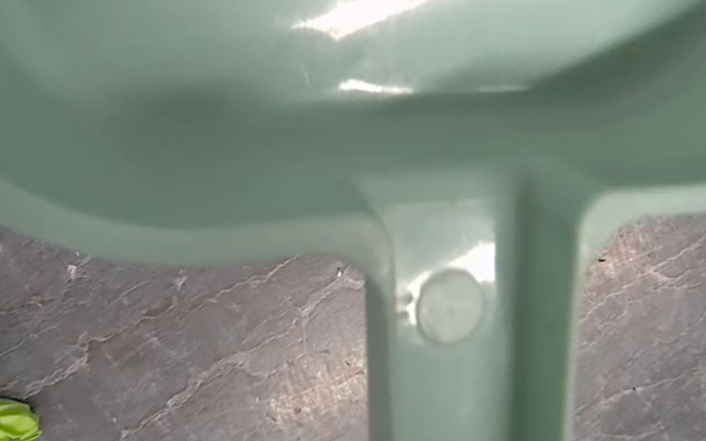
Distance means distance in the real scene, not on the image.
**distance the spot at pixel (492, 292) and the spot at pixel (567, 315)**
1.0 centimeters

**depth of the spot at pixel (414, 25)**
8.9 centimeters

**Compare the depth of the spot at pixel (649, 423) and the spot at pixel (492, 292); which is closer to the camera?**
The spot at pixel (492, 292)

